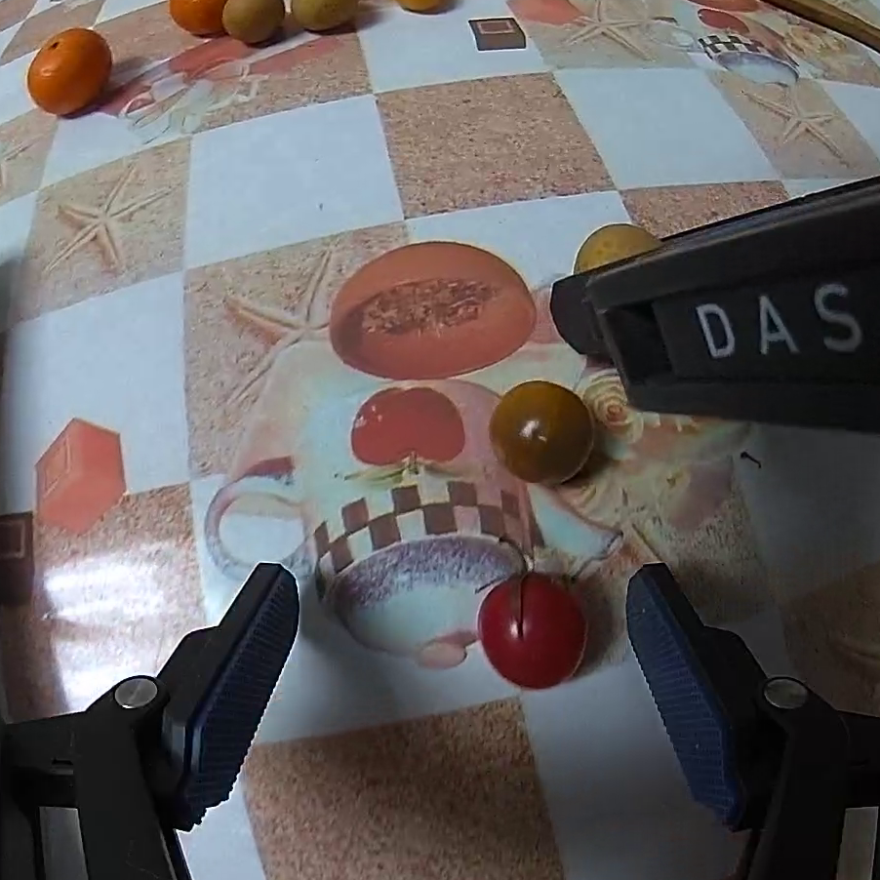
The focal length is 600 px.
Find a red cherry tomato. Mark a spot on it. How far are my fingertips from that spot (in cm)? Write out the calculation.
Where the fingertips would meet: at (460, 572), depth: about 13.1 cm
Red cherry tomato: at (529, 619), depth: about 10.9 cm
Ahead = object depth - fingertip depth = 10.9 - 13.1 = -2.2 cm
Right of the fingertips: about 1.3 cm
Down from the fingertips: about 0.4 cm
Distance = sqrt(ahead^2 + right^2 + down^2) = sqrt((-2.2)^2 + 1.3^2 + 0.4^2) = 2.6 cm
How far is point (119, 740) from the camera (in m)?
0.063
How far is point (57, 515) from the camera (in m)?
0.130
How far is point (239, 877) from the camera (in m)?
0.100
